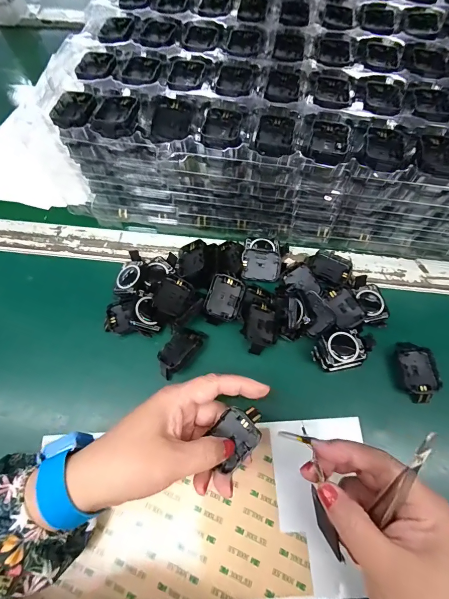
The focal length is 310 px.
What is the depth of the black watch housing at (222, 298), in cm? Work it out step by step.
Edges: (231, 276), (215, 324)
Real size ≈ 4.9 cm
Size in pixels = √((231 - 215)² + (324 - 276)²) = 51 px
Depth = focal length · real size / size in pixels = 310 · 4.9 / 51 = 29.8 cm
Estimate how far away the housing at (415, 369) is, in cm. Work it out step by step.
Edges: (406, 342), (425, 403)
Real size ≈ 6.0 cm
Size in pixels = √((425 - 406)² + (403 - 342)²) = 64 px
Depth = focal length · real size / size in pixels = 310 · 6.0 / 64 = 29.1 cm
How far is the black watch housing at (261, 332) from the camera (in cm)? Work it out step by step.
Edges: (256, 303), (256, 355)
Real size ≈ 5.0 cm
Size in pixels = 355 - 303 = 52 px
Depth = focal length · real size / size in pixels = 310 · 5.0 / 52 = 29.8 cm
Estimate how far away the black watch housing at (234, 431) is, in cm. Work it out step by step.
Edges: (260, 413), (214, 469)
Real size ≈ 5.3 cm
Size in pixels = √((260 - 214)² + (469 - 413)²) = 72 px
Depth = focal length · real size / size in pixels = 310 · 5.3 / 72 = 22.8 cm
